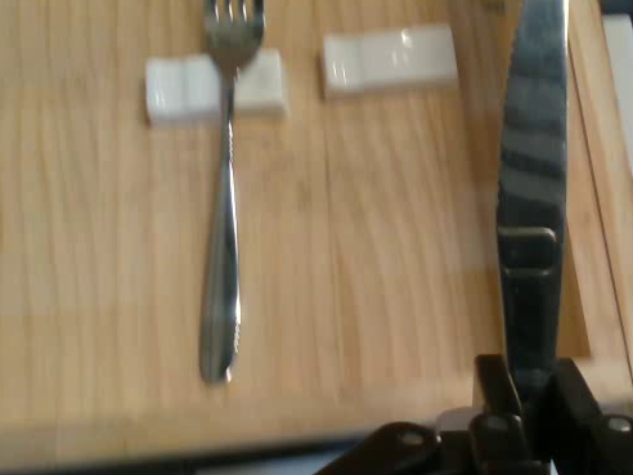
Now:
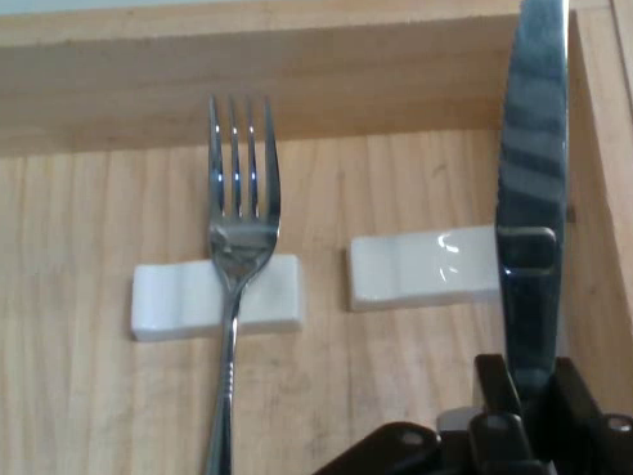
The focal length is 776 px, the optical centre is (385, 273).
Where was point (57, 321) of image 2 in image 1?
[83, 114]
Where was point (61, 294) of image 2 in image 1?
[85, 93]
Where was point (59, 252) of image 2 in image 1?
[81, 60]
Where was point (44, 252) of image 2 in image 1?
[68, 61]
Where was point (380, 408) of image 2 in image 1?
[353, 181]
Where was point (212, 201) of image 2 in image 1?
[208, 7]
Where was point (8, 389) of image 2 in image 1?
[47, 168]
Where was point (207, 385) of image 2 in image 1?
[211, 161]
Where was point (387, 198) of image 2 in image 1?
[354, 11]
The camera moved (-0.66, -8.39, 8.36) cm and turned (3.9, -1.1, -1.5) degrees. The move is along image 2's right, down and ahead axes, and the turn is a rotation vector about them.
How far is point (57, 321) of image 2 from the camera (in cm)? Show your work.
In image 1: (83, 114)
Lens distortion: small
Corrected for the turn = (83, 114) rotated by (-3.9, 1.1, 1.5) degrees = (107, 162)
Parallax in y = 162 − 321 = -159 px
Pixels from centre = 162 − 273 = -111 px
Depth = (focal length × move down − pixels from centre × move ahead) / parallax = (776 × (-8.39) − (-111) × 8.36) / (-159) = (-6510.64 − (-927.96)) / (-159) = -5582.68 / (-159) = 35.1 cm
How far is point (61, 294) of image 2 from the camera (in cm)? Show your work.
In image 1: (85, 93)
Lens distortion: small
Corrected for the turn = (85, 93) rotated by (-3.9, 1.1, 1.5) degrees = (110, 142)
Parallax in y = 142 − 294 = -152 px
Pixels from centre = 142 − 273 = -131 px
Depth = (focal length × move down − pixels from centre × move ahead) / parallax = (776 × (-8.39) − (-131) × 8.36) / (-152) = (-6510.64 − (-1095.16)) / (-152) = -5415.48 / (-152) = 35.6 cm
